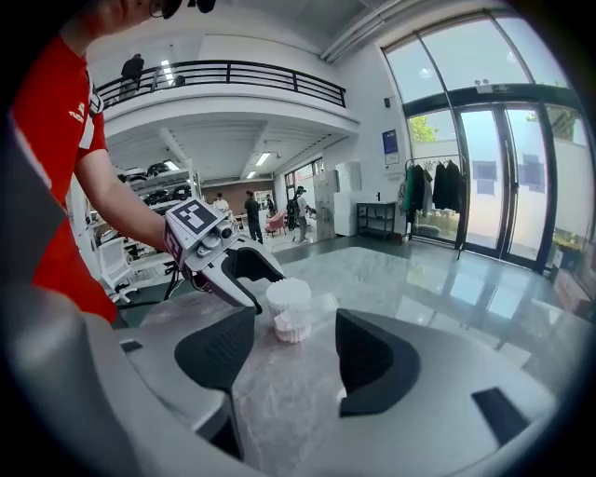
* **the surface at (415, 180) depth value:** 172.1 centimeters
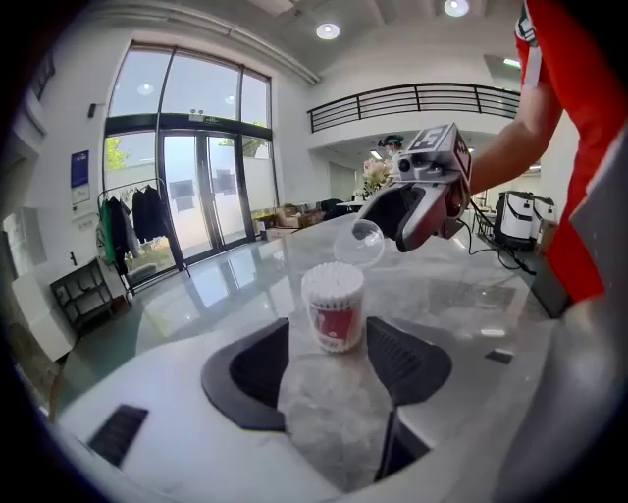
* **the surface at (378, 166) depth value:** 60.9 centimeters
